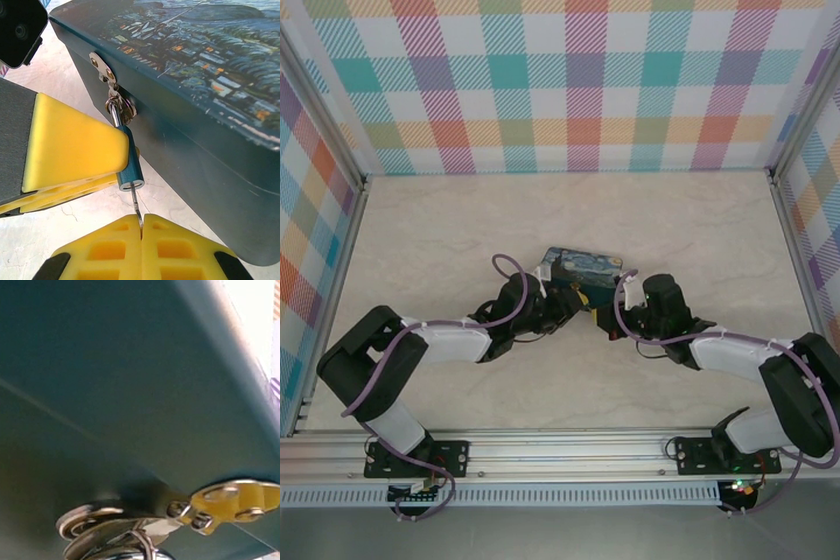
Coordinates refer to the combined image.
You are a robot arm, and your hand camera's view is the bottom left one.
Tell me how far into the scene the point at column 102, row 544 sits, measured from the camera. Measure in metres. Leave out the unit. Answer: 0.080
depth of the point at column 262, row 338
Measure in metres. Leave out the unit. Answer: 0.575
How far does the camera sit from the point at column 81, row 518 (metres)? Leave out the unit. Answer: 0.081
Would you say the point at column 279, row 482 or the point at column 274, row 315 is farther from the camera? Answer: point at column 274, row 315
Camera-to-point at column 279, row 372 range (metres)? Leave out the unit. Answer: 0.683
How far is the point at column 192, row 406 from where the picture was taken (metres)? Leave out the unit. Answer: 0.058
